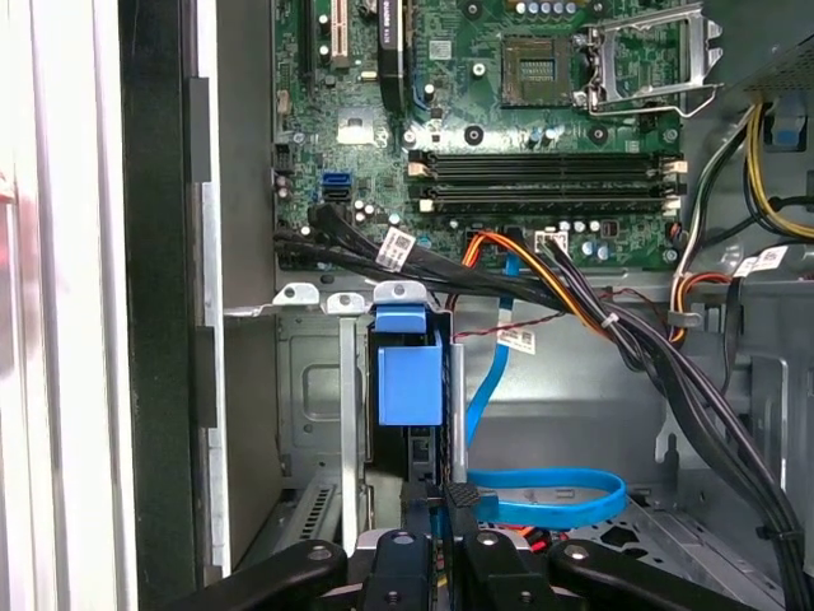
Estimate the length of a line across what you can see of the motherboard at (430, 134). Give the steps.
True size ≈ 24.3 cm
Opposite edges: (275, 134), (679, 134)
Apparent size = 679 − 275 = 404 px
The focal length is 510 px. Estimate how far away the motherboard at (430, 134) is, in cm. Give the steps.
Distance = focal length × true size ÷ apparent size = 510 × 24.3 ÷ 404 = 30.7 cm
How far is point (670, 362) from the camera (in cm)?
23.1
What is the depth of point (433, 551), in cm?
11.2
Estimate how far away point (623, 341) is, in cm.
24.6
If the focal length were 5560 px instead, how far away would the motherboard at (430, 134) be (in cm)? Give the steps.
Distance = focal length × true size ÷ apparent size = 5560 × 24.3 ÷ 404 = 334.4 cm
